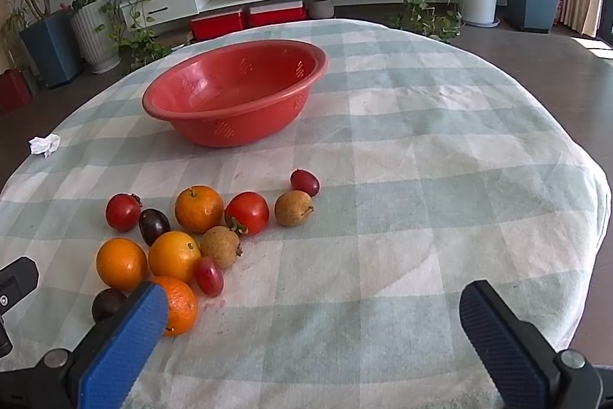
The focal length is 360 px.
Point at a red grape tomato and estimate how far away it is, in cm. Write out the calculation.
Position in the image: (209, 277)
Endpoints: (195, 263), (221, 291)
Apparent size = √((221 - 195)² + (291 - 263)²) = 38 px
Actual size ≈ 2.4 cm
Distance from the camera = focal length · actual size / apparent size = 360 · 2.4 / 38 = 22.7 cm
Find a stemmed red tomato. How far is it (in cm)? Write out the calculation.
Position in the image: (248, 213)
Endpoints: (229, 201), (266, 225)
Apparent size = √((266 - 229)² + (225 - 201)²) = 44 px
Actual size ≈ 3.2 cm
Distance from the camera = focal length · actual size / apparent size = 360 · 3.2 / 44 = 26.2 cm
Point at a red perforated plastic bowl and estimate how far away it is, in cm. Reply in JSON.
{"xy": [235, 93], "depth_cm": 42.4}
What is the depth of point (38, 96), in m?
2.093
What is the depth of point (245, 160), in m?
0.326
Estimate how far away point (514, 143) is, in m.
0.295
